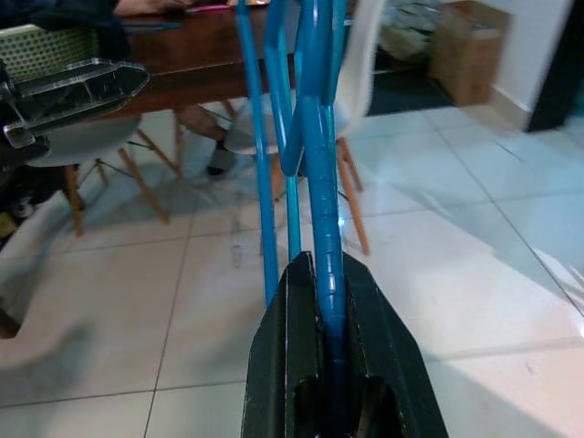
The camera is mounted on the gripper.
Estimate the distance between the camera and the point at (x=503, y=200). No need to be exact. 115 centimetres
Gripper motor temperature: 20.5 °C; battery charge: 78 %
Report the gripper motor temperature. The gripper motor temperature is 20.5 °C.
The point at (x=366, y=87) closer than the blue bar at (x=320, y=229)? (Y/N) N
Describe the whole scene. A black gripper in the foreground holds a glossy blue object with several thin bars, above a pale tiled floor. Behind it, white chairs with wooden legs stand by a dark wooden table where someone is sitting. A box sits against the wall in the background, and part of another gripper shows at the left.
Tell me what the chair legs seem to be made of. The chair legs seem to be made of wood.
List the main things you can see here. Blue hanger-like object, black grippers, chairs, table, box, tiled floor
